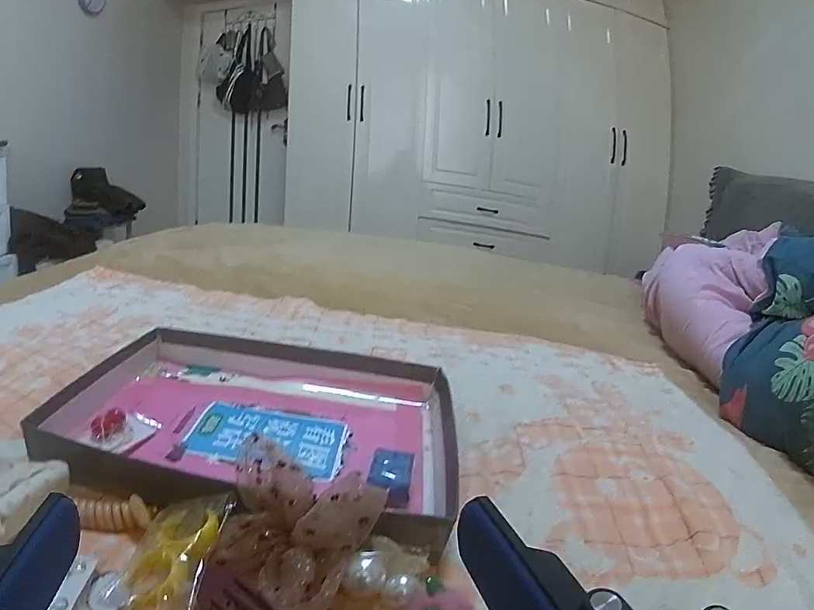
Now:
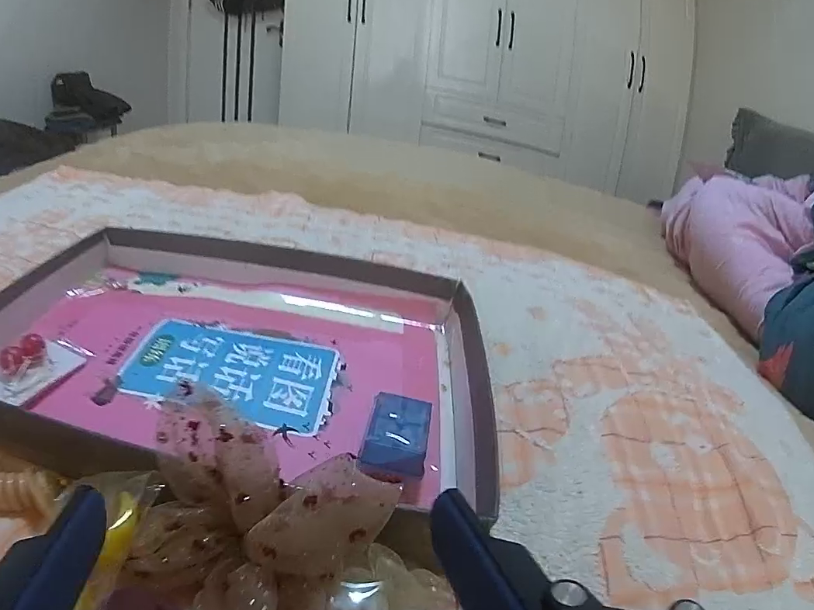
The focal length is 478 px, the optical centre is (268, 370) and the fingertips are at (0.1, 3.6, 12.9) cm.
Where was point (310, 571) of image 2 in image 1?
[336, 545]
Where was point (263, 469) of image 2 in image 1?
[303, 487]
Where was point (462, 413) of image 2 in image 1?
[438, 463]
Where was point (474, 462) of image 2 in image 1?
[445, 494]
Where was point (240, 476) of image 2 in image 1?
[289, 491]
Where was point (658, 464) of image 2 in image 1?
[601, 493]
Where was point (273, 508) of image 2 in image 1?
[311, 507]
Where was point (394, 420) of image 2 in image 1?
[387, 465]
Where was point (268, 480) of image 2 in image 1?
[306, 493]
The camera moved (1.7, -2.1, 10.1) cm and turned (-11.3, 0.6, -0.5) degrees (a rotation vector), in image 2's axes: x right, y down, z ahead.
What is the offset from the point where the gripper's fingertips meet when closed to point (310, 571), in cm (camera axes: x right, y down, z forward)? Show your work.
In image 1: (336, 545)
Lens distortion: small
With the camera's turn undone = (336, 545) rotated by (11.3, -0.6, 0.5) degrees = (327, 444)
Shift in y = 444 − 571 = -127 px
Pixels from centre = 444 − 370 = 74 px
Depth = (focal length × move down − pixels from centre × move ahead) / shift = (478 × (-2.1) − 74 × 10.1) / (-127) = (-1003.8 − 747.4) / (-127) = -1751.2 / (-127) = 13.8 cm
Right of the camera ≈ 1.3 cm
Down from the camera ≈ 6.2 cm
From the fingertips = (right, down, depth) − fingertips = (1.3, 6.2, 13.8) − (0.1, 3.6, 12.9) = (1.2, 2.6, 0.9) cm
If I closed now, would that point be between the fingertips? no
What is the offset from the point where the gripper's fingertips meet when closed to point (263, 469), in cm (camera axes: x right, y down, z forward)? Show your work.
In image 1: (303, 487)
Lens distortion: small
With the camera's turn undone = (303, 487) rotated by (11.3, -0.6, 0.5) degrees = (296, 391)
Shift in y = 391 − 469 = -78 px
Pixels from centre = 391 − 370 = 21 px
Depth = (focal length × move down − pixels from centre × move ahead) / shift = (478 × (-2.1) − 21 × 10.1) / (-78) = (-1003.8 − 212.1) / (-78) = -1215.9 / (-78) = 15.6 cm
Right of the camera = (x − centre x) × depth / focal length = (263 − 268) × 15.6 / 478 = -0.2 cm
Down from the camera = (y − centre y) × depth / focal length = (469 − 370) × 15.6 / 478 = 3.2 cm
From the fingertips = (right, down, depth) − fingertips = (-0.2, 3.2, 15.6) − (0.1, 3.6, 12.9) = (-0.3, -0.4, 2.7) cm
If I closed now, would that point be between the fingertips? no
